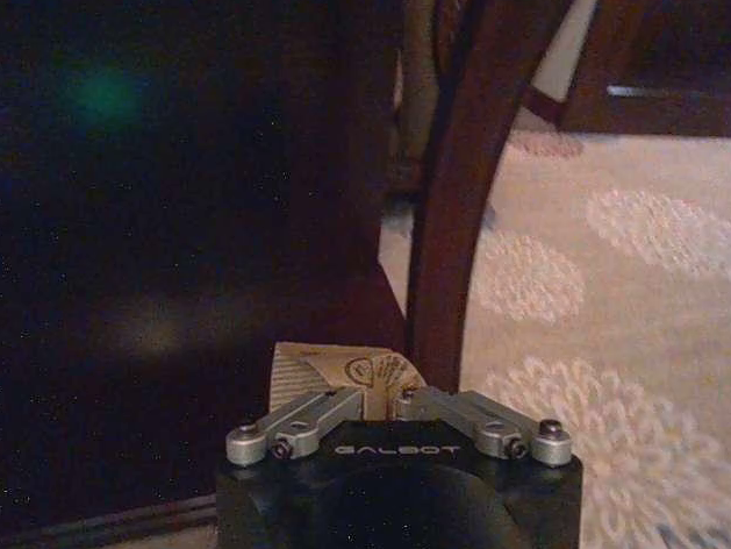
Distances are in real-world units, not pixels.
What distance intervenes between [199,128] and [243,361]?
36.4 cm

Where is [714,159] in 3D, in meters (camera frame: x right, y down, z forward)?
(1.261, -0.415, 1.645)

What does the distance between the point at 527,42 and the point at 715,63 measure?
1.832 meters

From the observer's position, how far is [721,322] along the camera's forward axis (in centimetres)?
98.1

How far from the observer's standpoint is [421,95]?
106.7cm

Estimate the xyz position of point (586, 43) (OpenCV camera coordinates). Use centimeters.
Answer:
(78.9, -82.6, 162.2)

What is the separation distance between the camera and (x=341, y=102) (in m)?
0.686

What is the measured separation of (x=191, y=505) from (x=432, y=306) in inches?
15.88

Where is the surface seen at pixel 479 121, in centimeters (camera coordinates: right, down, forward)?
(9.8, -13.1, 39.1)

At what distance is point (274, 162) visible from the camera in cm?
70.4

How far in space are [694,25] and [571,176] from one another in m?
0.729

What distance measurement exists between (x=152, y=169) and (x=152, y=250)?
0.417ft

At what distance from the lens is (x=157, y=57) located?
1.733 feet

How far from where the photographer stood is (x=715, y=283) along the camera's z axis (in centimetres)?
108.5

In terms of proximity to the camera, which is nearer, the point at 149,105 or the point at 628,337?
the point at 149,105

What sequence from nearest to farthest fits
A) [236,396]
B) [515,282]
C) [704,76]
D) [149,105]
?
[149,105] < [236,396] < [515,282] < [704,76]

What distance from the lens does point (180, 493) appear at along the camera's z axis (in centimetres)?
57.9

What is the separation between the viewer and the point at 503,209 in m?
1.282

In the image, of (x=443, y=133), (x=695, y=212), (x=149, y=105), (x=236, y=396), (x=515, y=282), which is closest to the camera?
(x=443, y=133)

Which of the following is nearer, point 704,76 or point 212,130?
point 212,130

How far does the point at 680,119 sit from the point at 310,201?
1.703 metres

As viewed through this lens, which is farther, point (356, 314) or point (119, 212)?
point (356, 314)

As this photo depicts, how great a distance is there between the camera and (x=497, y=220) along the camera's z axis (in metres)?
1.236
